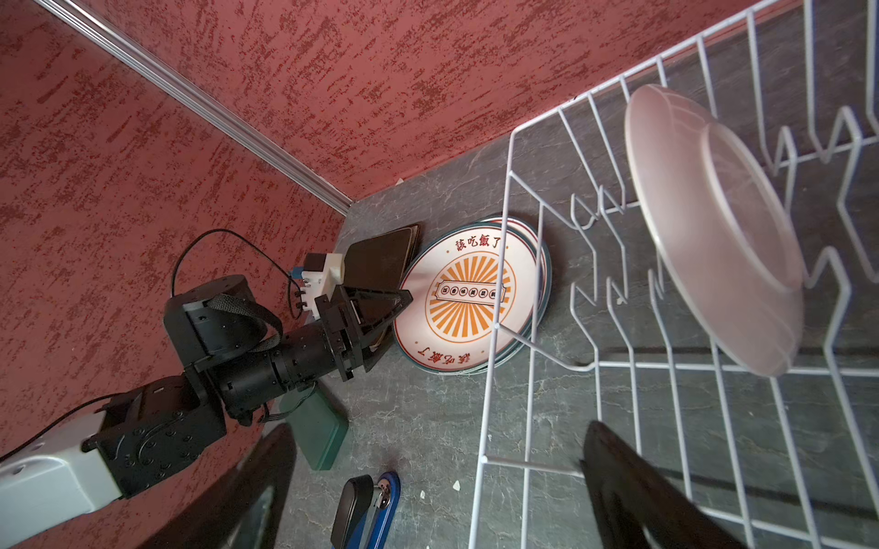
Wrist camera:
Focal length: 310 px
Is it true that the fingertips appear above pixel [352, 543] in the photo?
yes
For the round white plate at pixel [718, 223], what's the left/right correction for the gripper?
right: 142 millimetres
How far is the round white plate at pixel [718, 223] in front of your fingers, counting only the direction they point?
roughly 81 millimetres
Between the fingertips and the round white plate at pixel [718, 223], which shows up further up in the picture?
the round white plate at pixel [718, 223]
